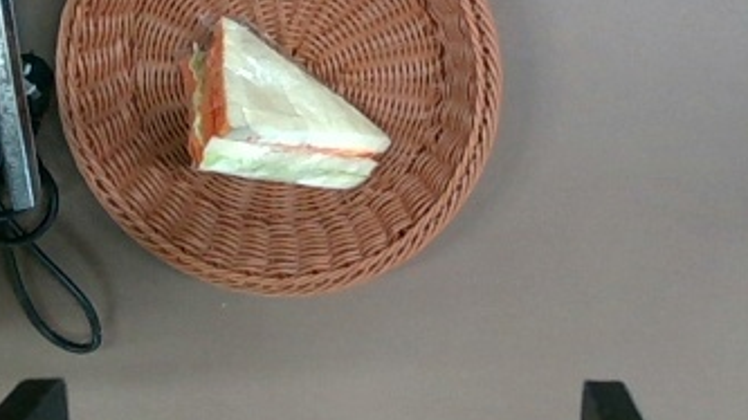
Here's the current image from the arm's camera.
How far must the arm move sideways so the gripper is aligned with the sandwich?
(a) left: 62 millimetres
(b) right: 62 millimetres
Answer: a
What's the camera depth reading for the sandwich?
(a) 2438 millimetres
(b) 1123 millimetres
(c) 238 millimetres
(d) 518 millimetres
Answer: d
